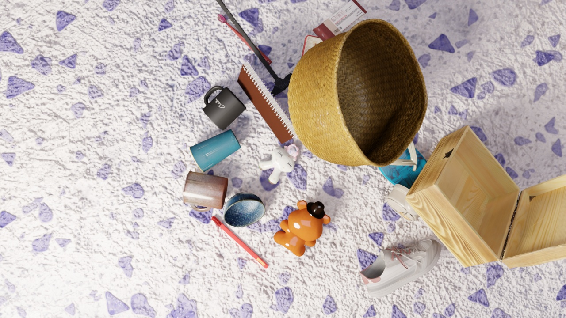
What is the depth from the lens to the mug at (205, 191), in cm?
109.5
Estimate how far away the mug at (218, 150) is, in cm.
108.8
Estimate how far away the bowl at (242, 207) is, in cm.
109.6
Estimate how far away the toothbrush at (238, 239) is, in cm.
113.4
